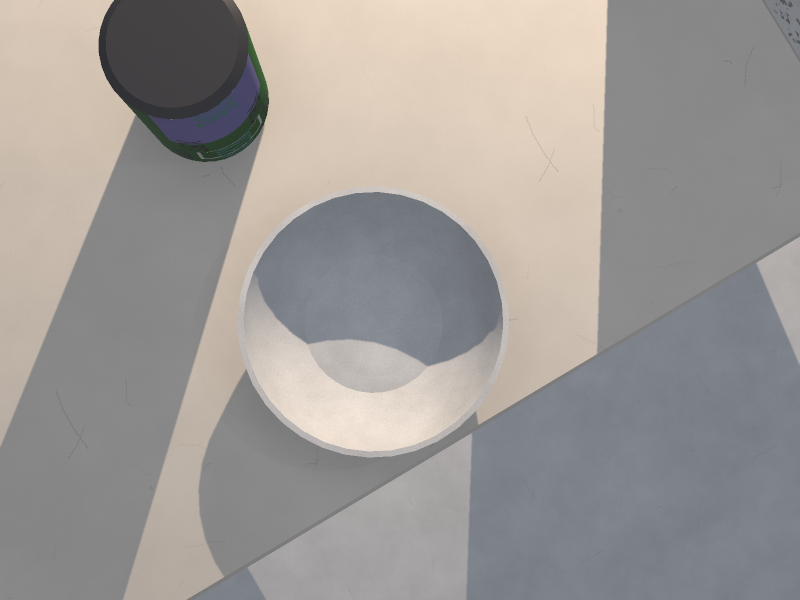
closest to cam between the can at (186, 73) and the bowl at (373, 321)? Use a full sentence. Answer: Of the can at (186, 73) and the bowl at (373, 321), the shallower in depth is the can.
distance from camera to the spot at pixel (360, 190)? [centimeters] Use a full sentence. Answer: The range from the camera to the spot at pixel (360, 190) is 64.0 cm.
How far away from the viewer does the spot at pixel (283, 508) sit? [centimeters] Use a full sentence. Answer: Relative to the camera, the spot at pixel (283, 508) sits at a depth of 66.7 cm.
Now determine: the spot at pixel (361, 192) or the spot at pixel (143, 68), which is farther from the camera? Use a full sentence. Answer: Comparing the spot at pixel (361, 192) with the spot at pixel (143, 68), the object at greater depth is the spot at pixel (361, 192).
Which is nearer to us in this shot, the spot at pixel (527, 225) or the spot at pixel (284, 558)? Use a full sentence. Answer: Of the spot at pixel (527, 225) and the spot at pixel (284, 558), nearest the camera position is the spot at pixel (527, 225).
More than 33 cm between the camera and the spot at pixel (414, 326)? Answer: yes
How far is the bowl at (373, 321) to the spot at pixel (283, 508)? [centimeters] Use a full sentence. Answer: Taking depth into account, the bowl at (373, 321) and the spot at pixel (283, 508) are 10.9 cm apart.
